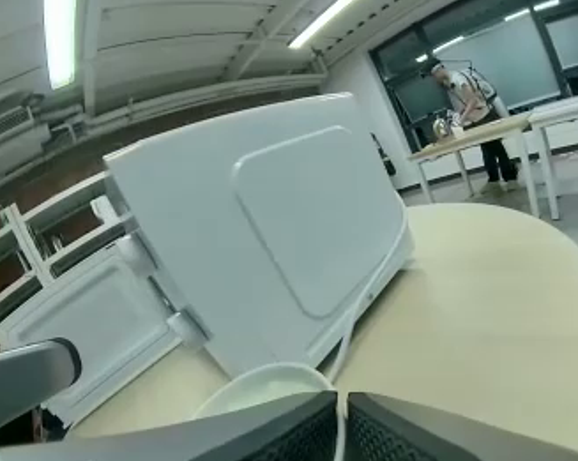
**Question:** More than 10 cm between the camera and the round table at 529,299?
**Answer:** yep

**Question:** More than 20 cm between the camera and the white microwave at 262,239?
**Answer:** yep

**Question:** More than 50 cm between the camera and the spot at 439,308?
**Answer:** nope

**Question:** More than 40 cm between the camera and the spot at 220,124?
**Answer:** nope

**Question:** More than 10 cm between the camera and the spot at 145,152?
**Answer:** yep

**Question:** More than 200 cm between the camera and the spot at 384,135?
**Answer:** yep

